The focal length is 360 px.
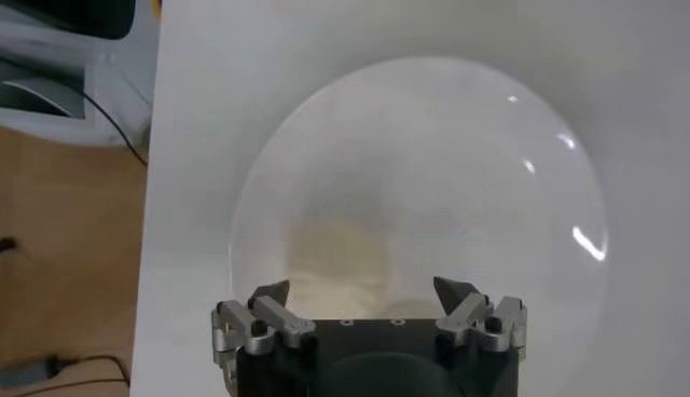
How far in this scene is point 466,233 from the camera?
0.309 metres

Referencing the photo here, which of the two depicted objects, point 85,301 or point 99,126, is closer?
point 99,126

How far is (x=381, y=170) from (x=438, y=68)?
3.56 inches

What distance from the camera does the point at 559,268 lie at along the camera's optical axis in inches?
12.35

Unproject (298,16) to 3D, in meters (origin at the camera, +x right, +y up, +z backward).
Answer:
(-0.041, 0.148, -0.283)

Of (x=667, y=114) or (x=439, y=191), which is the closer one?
(x=439, y=191)

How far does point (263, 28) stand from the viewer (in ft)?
0.918

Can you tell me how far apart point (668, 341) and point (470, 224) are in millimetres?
245

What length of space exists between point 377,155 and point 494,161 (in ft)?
0.333

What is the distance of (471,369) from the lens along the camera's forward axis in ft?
0.451

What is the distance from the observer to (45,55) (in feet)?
2.344

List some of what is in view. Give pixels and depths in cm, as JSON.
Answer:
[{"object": "pale baozi", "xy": [340, 257], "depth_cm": 29.4}]

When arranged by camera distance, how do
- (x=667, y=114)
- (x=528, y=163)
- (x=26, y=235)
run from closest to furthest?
1. (x=528, y=163)
2. (x=667, y=114)
3. (x=26, y=235)

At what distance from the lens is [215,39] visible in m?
0.275

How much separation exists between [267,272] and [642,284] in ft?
1.158

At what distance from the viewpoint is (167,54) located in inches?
10.66

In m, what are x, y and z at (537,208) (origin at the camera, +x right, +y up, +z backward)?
(0.164, -0.005, -0.310)

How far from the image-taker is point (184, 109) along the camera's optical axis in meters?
0.275
